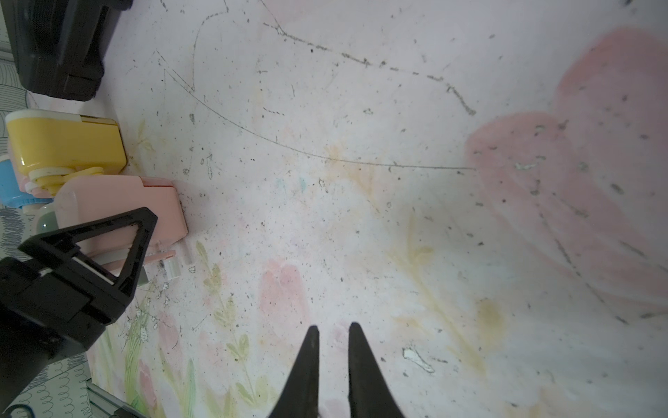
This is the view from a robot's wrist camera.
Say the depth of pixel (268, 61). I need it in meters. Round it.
0.17 m

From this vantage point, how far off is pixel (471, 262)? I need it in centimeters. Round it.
12 cm

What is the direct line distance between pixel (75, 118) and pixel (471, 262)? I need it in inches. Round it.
16 in

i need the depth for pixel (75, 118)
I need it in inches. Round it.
11 in

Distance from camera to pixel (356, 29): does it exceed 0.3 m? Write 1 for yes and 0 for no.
0

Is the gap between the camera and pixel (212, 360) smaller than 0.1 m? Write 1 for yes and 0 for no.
0

